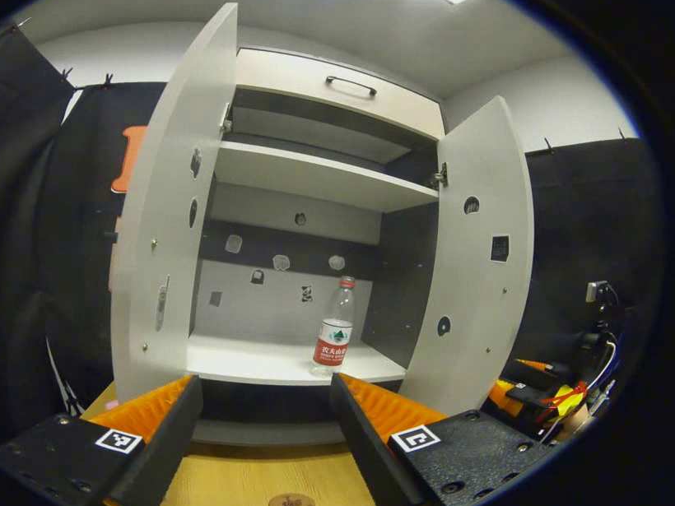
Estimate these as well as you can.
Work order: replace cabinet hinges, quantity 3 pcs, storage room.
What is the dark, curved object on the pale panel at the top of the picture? It is a handle on the front panel at the top of the cabinet.
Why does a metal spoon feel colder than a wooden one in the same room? Metal conducts heat away from your hand faster than wood does.
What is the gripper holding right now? Nothing; its fingers are open.
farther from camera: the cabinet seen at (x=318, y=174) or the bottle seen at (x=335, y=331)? the cabinet
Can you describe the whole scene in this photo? A pale cabinet stands with both of its doors open, showing shelves inside and small stickers on its back panel and doors. A clear bottle with a red and white label stands on the lower shelf. Dark curtains hang on both sides, and the two orange-padded fingers of a gripper reach in from the bottom.
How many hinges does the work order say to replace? The work order says to replace 3 hinges.
